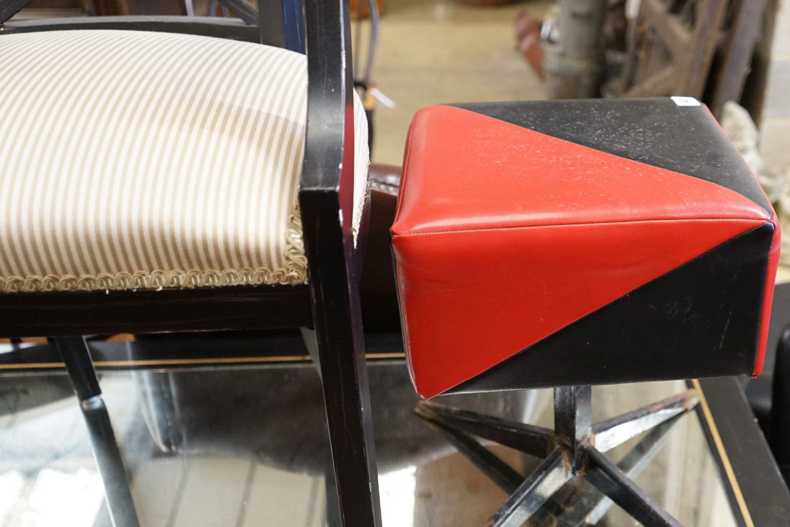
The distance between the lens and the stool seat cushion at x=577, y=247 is 1062 millimeters.
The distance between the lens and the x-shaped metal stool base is 1396 millimeters.
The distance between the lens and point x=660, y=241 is 1067 millimeters.
